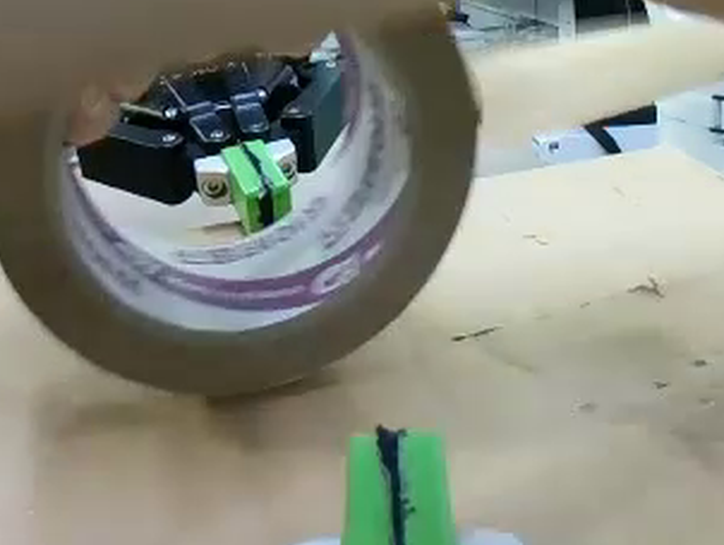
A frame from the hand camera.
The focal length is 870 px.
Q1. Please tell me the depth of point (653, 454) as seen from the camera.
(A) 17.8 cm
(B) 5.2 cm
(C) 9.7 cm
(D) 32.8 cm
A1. (A)

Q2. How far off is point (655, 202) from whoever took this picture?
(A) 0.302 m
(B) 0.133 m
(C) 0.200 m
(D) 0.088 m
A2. (A)

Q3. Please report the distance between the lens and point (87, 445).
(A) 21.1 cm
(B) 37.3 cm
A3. (A)

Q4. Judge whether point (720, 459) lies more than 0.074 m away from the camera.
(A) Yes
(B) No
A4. (A)

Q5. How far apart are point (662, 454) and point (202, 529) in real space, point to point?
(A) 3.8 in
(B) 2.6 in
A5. (A)

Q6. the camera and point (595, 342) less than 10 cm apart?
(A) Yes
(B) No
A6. (B)

